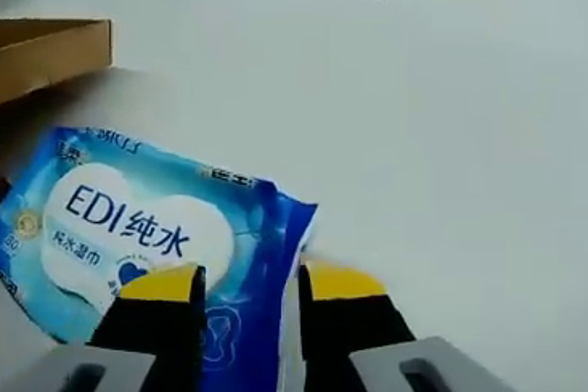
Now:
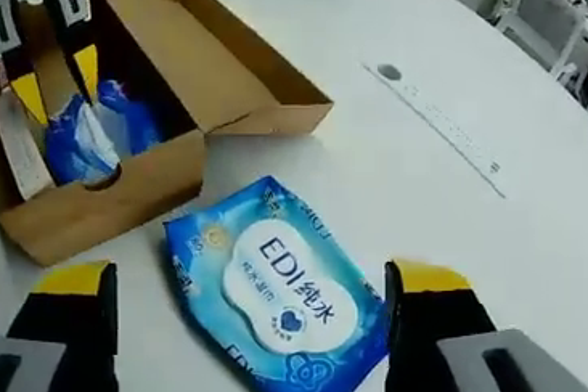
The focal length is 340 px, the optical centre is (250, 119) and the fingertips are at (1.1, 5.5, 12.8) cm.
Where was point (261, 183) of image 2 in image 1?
[52, 140]
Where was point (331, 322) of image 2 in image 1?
[189, 248]
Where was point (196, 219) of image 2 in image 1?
out of view
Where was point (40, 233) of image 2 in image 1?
out of view
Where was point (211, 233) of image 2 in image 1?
[21, 222]
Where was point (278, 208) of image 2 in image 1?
[79, 153]
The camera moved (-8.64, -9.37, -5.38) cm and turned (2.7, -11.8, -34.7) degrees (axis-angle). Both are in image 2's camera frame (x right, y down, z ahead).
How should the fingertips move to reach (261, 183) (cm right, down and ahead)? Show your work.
In image 1: (52, 140)
Lens distortion: too large to triangulate
Depth ≈ 27.1 cm
Right of the camera = (x − centre x) × depth ÷ focal length = (261 − 250) × 27.1 ÷ 340 = 0.9 cm
Down from the camera = (y − centre y) × depth ÷ focal length = (183 − 119) × 27.1 ÷ 340 = 5.1 cm
Offset = (right, down, depth) − fingertips = (0.9, 5.1, 27.1) − (1.1, 5.5, 12.8) = (-0.2, -0.4, 14.3) cm
Would closing now pinch that exact spot? no
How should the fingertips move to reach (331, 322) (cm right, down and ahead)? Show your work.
In image 1: (189, 248)
Lens distortion: too large to triangulate
Depth ≈ 20.2 cm
Right of the camera ≈ 5.7 cm
Down from the camera ≈ 14.2 cm
Offset = (right, down, depth) − fingertips = (5.7, 14.2, 20.2) − (1.1, 5.5, 12.8) = (4.6, 8.7, 7.4) cm
Would closing now pinch that exact spot? no
